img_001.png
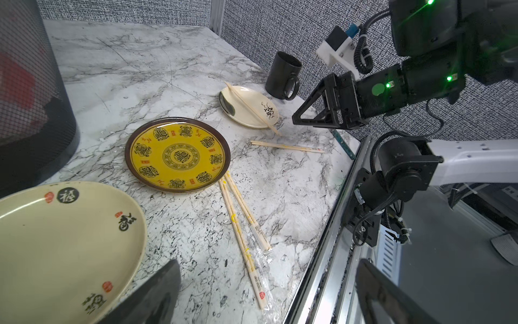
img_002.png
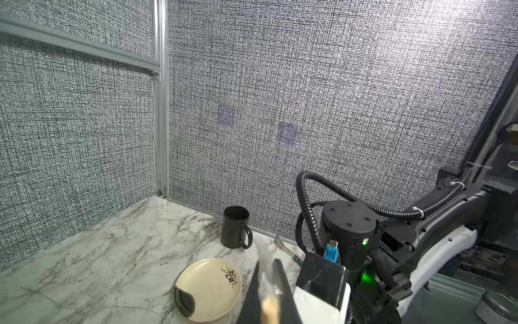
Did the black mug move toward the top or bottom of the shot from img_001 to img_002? bottom
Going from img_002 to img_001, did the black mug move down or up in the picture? up
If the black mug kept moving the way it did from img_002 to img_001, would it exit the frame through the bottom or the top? the top
